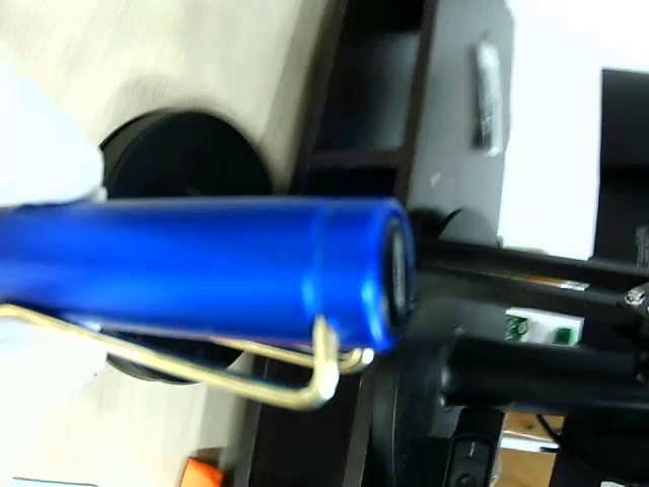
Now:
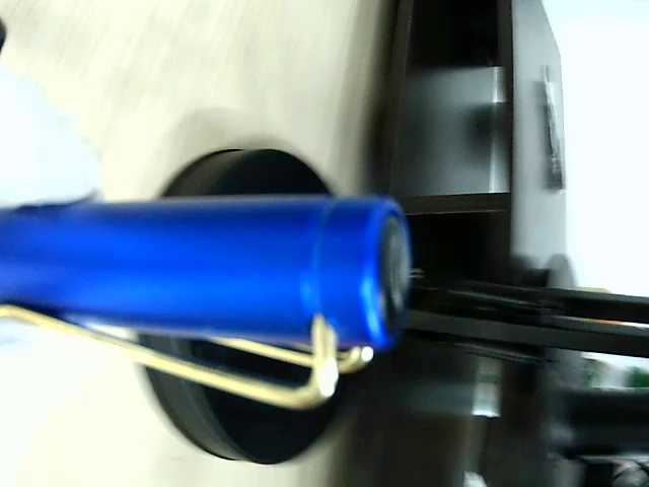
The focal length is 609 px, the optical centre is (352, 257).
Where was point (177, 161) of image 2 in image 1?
[118, 121]
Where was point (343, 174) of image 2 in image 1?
[280, 129]
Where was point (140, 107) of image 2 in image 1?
[87, 74]
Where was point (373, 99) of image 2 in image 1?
[318, 63]
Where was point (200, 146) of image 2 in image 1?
[139, 105]
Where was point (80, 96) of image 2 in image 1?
[37, 68]
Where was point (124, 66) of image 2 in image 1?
[75, 41]
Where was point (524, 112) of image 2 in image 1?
[446, 76]
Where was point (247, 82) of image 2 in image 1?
[188, 50]
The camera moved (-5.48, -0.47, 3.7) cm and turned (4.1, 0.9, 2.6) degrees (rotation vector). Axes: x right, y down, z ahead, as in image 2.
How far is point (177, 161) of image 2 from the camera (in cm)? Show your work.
Same point in image 1: (118, 121)
Lens distortion: too large to triangulate
Depth: about 26.2 cm
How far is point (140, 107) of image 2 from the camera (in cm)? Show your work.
Same point in image 1: (87, 74)
Lens distortion: too large to triangulate
Depth: about 24.1 cm
